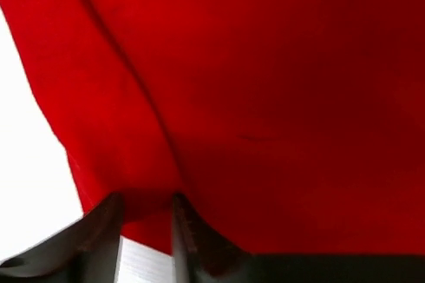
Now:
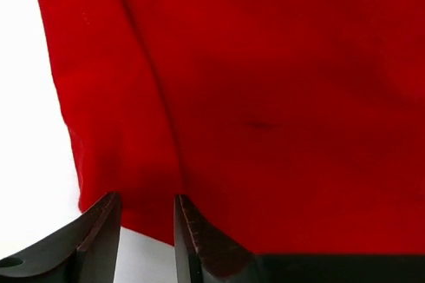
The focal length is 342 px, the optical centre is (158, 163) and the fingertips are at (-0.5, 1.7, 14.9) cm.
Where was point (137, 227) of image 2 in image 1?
[137, 238]
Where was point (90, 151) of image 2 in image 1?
[84, 164]
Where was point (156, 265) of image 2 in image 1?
[156, 271]
